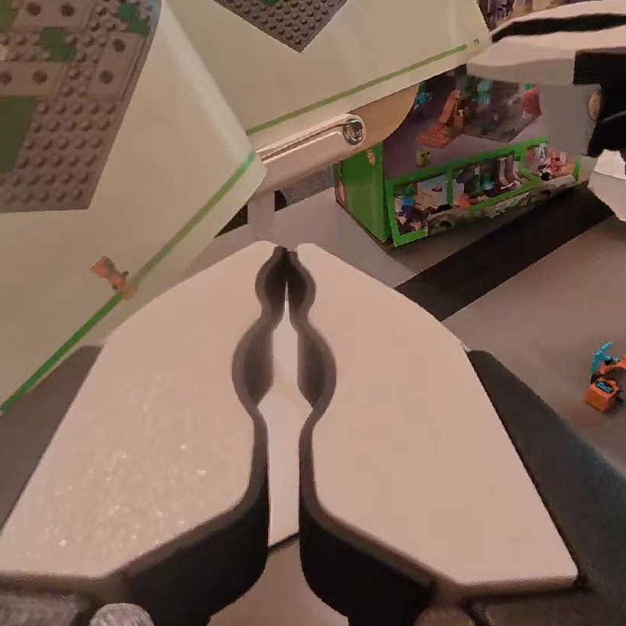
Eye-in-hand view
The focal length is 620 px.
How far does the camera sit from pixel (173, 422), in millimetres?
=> 82mm
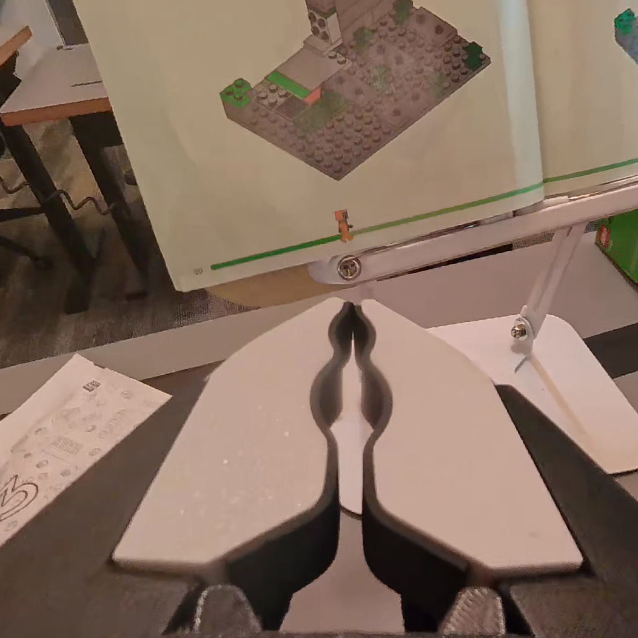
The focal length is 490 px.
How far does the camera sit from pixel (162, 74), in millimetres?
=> 201mm
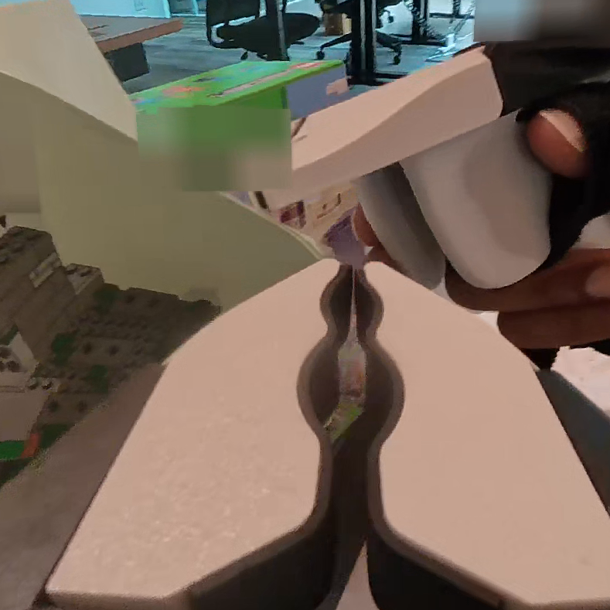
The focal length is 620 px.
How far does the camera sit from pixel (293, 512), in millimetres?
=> 72mm
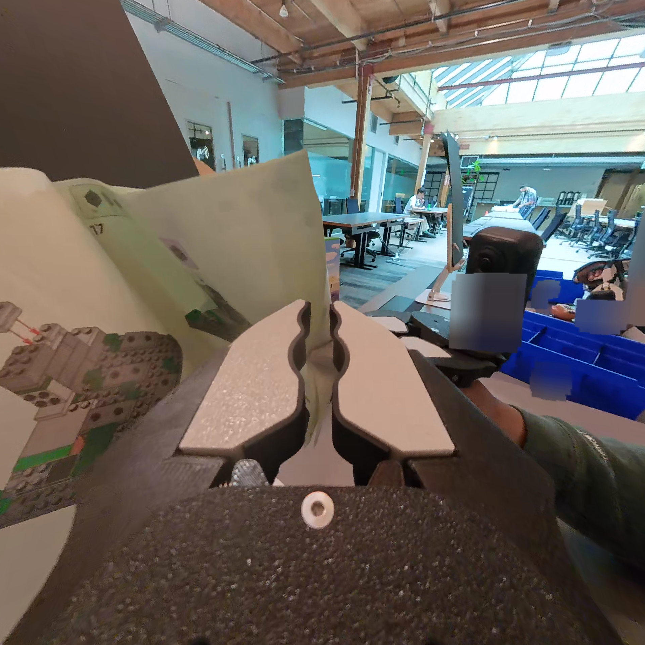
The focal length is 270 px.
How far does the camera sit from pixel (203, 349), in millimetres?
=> 226mm
